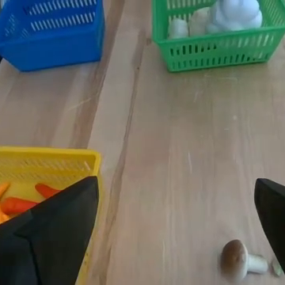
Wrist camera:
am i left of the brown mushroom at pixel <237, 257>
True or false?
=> True.
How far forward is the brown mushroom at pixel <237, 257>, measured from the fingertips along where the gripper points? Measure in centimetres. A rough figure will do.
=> 5 centimetres.
